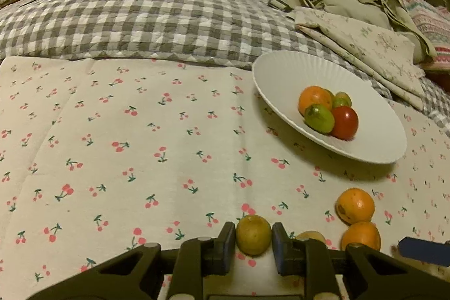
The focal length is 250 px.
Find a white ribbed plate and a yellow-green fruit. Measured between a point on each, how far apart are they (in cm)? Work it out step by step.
White ribbed plate: pixel (281, 74), depth ≈ 30.1 cm
Yellow-green fruit: pixel (254, 230), depth ≈ 15.7 cm
Difference across the image ≈ 16.8 cm
Depth difference = 30.1 − 15.7 = 14.4 cm
Straight-line distance = √(difference across the image² + depth difference²) = √(16.8² + 14.4²) = 22.1 cm
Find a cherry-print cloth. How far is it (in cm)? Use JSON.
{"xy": [113, 156], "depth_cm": 18.8}
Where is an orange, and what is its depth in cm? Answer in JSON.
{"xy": [355, 205], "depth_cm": 19.6}
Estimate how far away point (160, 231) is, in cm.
16.0
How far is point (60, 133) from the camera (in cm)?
18.2
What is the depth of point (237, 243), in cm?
16.2
